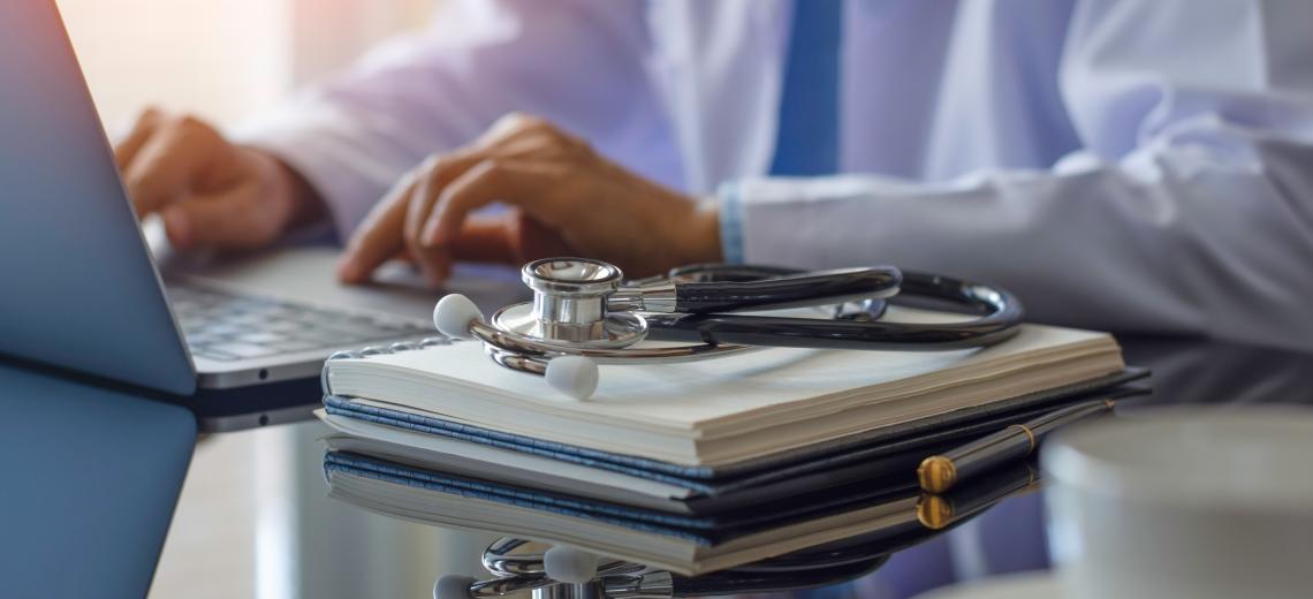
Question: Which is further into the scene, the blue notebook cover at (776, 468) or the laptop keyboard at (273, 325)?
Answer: The laptop keyboard is farther.

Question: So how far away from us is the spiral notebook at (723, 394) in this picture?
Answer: 58 cm from the camera.

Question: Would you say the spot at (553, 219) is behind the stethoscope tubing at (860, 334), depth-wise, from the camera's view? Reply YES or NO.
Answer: YES.

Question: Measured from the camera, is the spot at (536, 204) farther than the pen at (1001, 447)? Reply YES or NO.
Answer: YES.

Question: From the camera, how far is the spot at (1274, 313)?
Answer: 98 cm.

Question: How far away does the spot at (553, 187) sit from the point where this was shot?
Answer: The camera is 100 cm from the spot at (553, 187).

